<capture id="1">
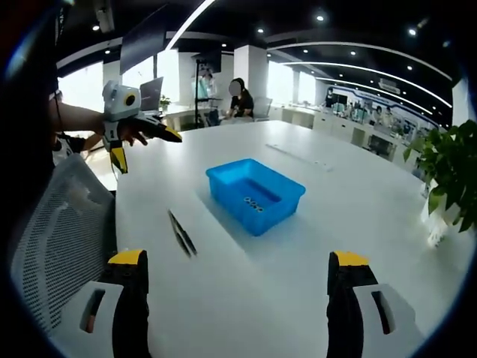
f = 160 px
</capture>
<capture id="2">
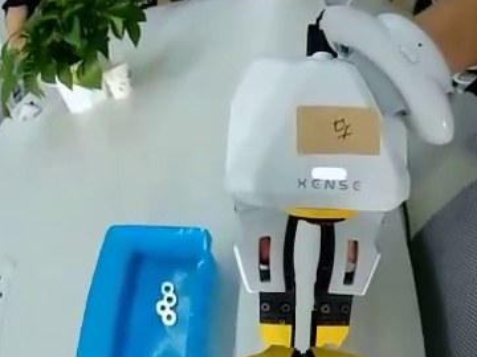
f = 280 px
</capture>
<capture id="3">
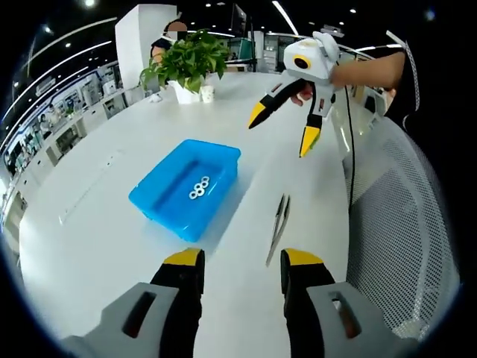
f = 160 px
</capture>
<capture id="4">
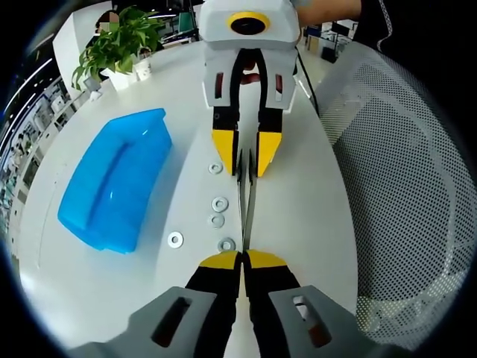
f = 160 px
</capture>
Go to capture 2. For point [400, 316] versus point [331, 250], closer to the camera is point [331, 250].
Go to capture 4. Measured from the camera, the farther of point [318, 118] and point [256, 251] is point [318, 118].
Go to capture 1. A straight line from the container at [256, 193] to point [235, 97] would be 229.2 centimetres long.
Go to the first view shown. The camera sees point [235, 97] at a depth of 223.3 centimetres.
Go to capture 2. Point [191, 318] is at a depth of 21.1 centimetres.
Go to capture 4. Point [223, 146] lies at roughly 14.3 centimetres from the camera.
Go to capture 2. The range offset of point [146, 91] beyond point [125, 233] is 30.7 centimetres.
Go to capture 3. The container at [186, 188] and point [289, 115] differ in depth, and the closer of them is the container at [186, 188].
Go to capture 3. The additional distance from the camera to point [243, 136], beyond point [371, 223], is 20.2 centimetres.
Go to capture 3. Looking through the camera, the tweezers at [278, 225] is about 22.1 centimetres away.
